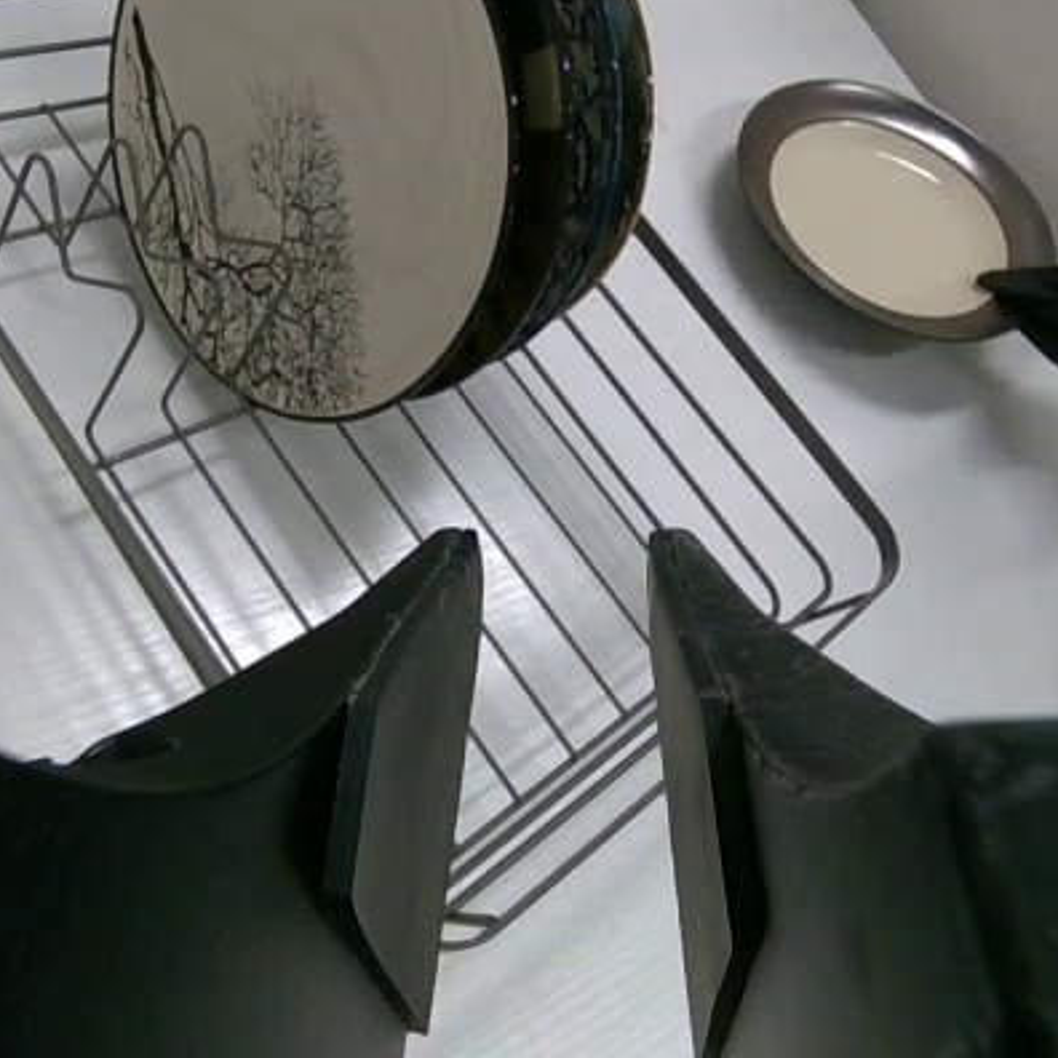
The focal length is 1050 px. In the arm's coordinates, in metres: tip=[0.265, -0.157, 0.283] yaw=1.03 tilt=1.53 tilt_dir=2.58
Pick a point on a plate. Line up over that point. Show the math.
Plate: pixel (316, 102)
Where the gripper would land: (251, 917)
Gap right in the picture ≈ -0.045 m (measured in the arm's xy plane; from this camera angle, the point appears right of the landing spot)
Gap up in the picture ≈ 0.247 m
Picture right, in the arm's axes = (cos(yaw), sin(yaw)) = (cos(1.03), sin(1.03)) = (0.515, 0.857)
Picture up, in the arm's axes = (-sin(yaw), cos(yaw)) = (-0.857, 0.515)
Move = gap right × picture right + gap up × picture up = -0.045 × (0.515, 0.857) + 0.247 × (-0.857, 0.515) = (-0.235, 0.089) m
Goal = tip + move = (0.265, -0.157) + (-0.235, 0.089) = (0.030, -0.068) m
Distance to move = √((-0.235)² + 0.089²) = 0.251 m
Lined up already (within 0.02 m)? 0.251 ≥ 0.02, so no
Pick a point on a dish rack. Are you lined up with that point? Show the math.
Dish rack: pixel (637, 418)
Where the gripper would land: (251, 917)
Gap right in the picture ≈ 0.148 m
Gap up in the picture ≈ 0.251 m
Picture right, in the arm's axes = (cos(yaw), sin(yaw)) = (cos(1.03), sin(1.03)) = (0.515, 0.857)
Picture up, in the arm's axes = (-sin(yaw), cos(yaw)) = (-0.857, 0.515)
Move = gap right × picture right + gap up × picture up = 0.148 × (0.515, 0.857) + 0.251 × (-0.857, 0.515) = (-0.139, 0.256) m
Goal = tip + move = (0.265, -0.157) + (-0.139, 0.256) = (0.126, 0.099) m
Distance to move = √((-0.139)² + 0.256²) = 0.291 m
Lined up (within 0.02 m)? 0.291 ≥ 0.02, so no
